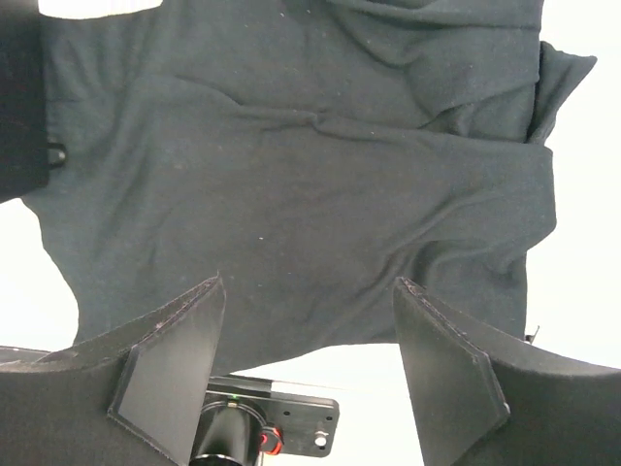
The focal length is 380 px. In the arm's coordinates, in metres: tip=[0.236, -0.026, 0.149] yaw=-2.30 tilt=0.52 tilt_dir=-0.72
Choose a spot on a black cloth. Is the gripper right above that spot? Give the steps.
Black cloth: pixel (315, 150)
Where the gripper would land: (310, 203)
Gap right in the image: about 0.003 m
Gap up in the image: about 0.035 m
Image right, in the arm's axes = (cos(yaw), sin(yaw)) = (cos(-2.30), sin(-2.30)) = (-0.666, -0.746)
Image up, in the arm's axes = (-sin(yaw), cos(yaw)) = (0.746, -0.666)
Move = gap right * image right + gap up * image up = 0.003 * (-0.666, -0.746) + 0.035 * (0.746, -0.666) = (0.024, -0.026) m
Goal = tip + move = (0.236, -0.026) + (0.024, -0.026) = (0.260, -0.052) m
Distance to move = sqrt(0.024^2 + (-0.026)^2) = 0.035 m
Lined up (within 0.02 m)? 0.035 >= 0.02, so no
